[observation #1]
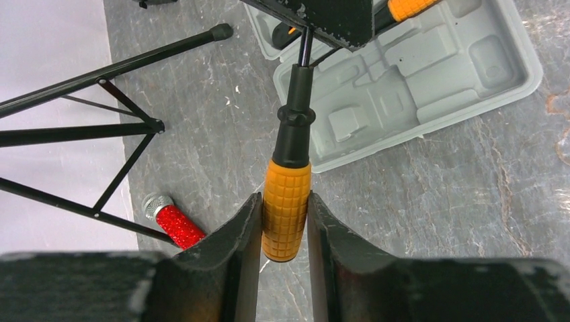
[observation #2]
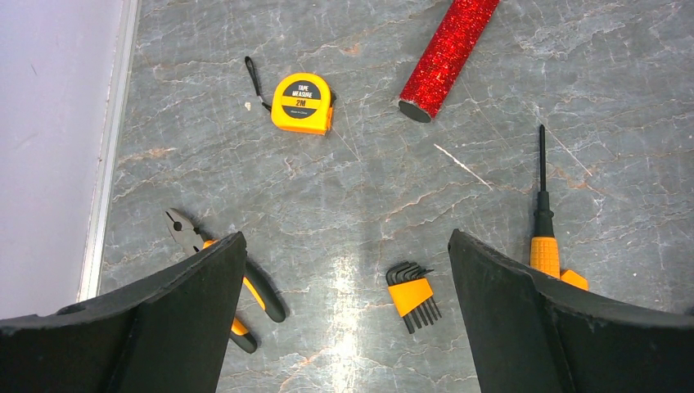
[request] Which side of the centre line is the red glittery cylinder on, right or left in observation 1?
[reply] left
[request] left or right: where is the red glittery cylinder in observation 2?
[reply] right
